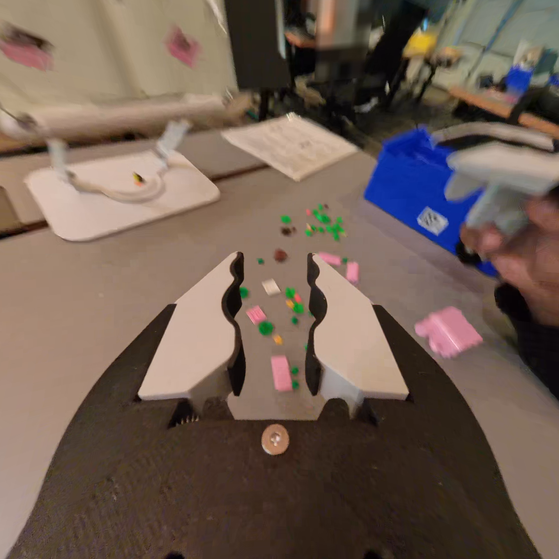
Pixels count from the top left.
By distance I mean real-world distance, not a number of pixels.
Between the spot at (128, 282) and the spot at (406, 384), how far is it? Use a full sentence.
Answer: Measured point to point, the spot at (406, 384) and the spot at (128, 282) are 0.291 m apart.
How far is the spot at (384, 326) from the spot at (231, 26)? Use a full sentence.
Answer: The distance from the spot at (384, 326) to the spot at (231, 26) is 0.373 m.
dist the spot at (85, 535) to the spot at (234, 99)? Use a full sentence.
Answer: The segment joining the spot at (85, 535) and the spot at (234, 99) has a length of 0.385 m.
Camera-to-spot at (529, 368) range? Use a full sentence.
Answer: Judging by eye, the spot at (529, 368) is 0.297 m from the camera.
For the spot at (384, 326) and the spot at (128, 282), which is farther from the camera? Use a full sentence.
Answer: Of the spot at (384, 326) and the spot at (128, 282), the camera is farther from the spot at (128, 282).
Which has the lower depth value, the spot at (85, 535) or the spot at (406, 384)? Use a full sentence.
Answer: Comparing the spot at (85, 535) and the spot at (406, 384), the smaller distance from the camera belongs to the spot at (85, 535).
